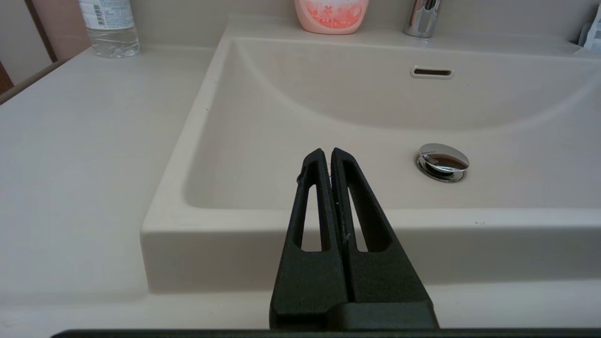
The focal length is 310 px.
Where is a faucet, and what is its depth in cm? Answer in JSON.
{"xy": [422, 18], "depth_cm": 45.7}
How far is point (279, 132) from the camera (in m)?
0.386
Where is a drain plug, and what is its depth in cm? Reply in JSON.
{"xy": [441, 161], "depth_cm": 40.0}
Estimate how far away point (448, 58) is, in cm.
43.6
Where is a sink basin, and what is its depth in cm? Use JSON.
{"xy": [303, 93], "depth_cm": 43.6}
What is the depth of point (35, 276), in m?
0.187
